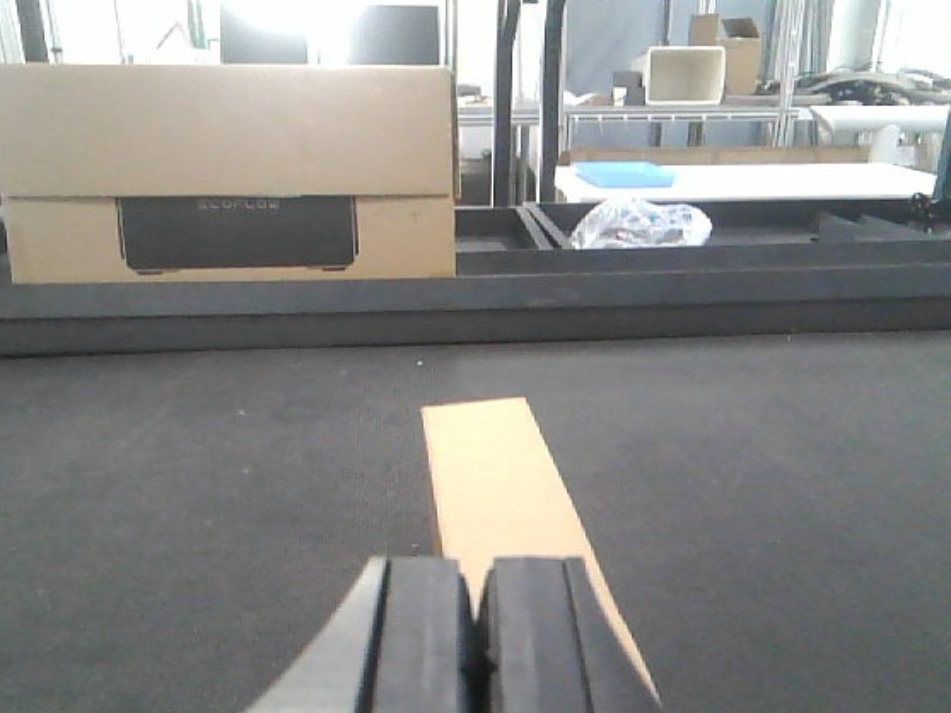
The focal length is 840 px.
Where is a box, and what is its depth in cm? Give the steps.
Location: (144, 171)
Edge pixels: (219, 67), (219, 280)
Size in pixels = 280 - 67 = 213 px
Physical size: about 21.7 cm
Depth = focal length * physical size / size in pixels = 840 * 21.7 / 213 = 85.6 cm
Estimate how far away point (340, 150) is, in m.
0.888
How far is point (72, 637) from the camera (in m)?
0.482
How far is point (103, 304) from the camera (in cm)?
88.3
